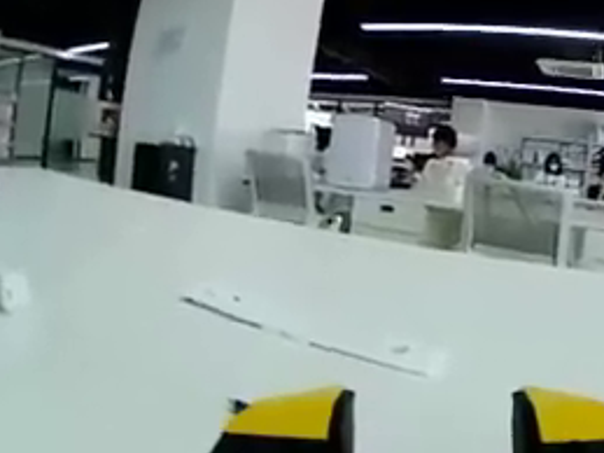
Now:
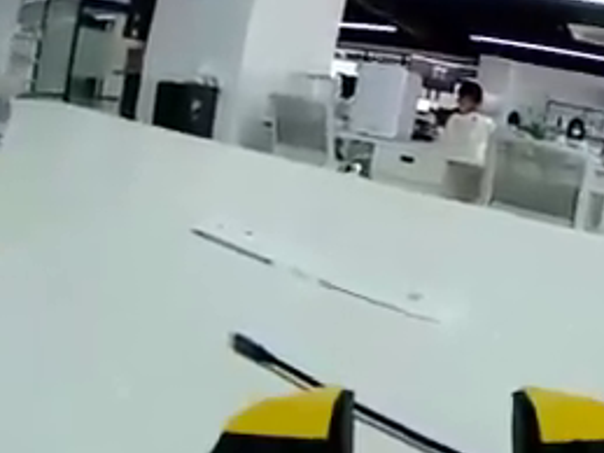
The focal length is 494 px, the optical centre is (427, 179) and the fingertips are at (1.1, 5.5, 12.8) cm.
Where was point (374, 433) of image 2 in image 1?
out of view
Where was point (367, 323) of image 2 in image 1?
[357, 380]
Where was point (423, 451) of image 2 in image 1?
out of view
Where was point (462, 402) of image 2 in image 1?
[455, 449]
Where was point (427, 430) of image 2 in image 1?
out of view
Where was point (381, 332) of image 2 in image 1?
[370, 388]
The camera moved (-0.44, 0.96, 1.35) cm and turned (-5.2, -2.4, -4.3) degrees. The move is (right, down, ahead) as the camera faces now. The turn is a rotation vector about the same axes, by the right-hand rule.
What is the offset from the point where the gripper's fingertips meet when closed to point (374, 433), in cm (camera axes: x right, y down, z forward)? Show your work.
Same point in image 1: out of view, so can't triangulate
Estimated depth ≈ 23.3 cm
Right of the camera ≈ -2.8 cm
Down from the camera ≈ 13.2 cm
From the fingertips = (right, down, depth) - fingertips = (-2.8, 13.2, 23.3) - (1.1, 5.5, 12.8) = (-3.9, 7.7, 10.5) cm
If I closed now, would that point be between the fingertips? no
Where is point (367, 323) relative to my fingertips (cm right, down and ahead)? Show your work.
Same point in image 1: (357, 380)
Lens distortion: too large to triangulate
Estimated depth ≈ 37.3 cm
Right of the camera ≈ -4.7 cm
Down from the camera ≈ 11.2 cm
From the fingertips = (right, down, depth) - fingertips = (-4.7, 11.2, 37.3) - (1.1, 5.5, 12.8) = (-5.8, 5.7, 24.5) cm
If I closed now, would that point be between the fingertips? no
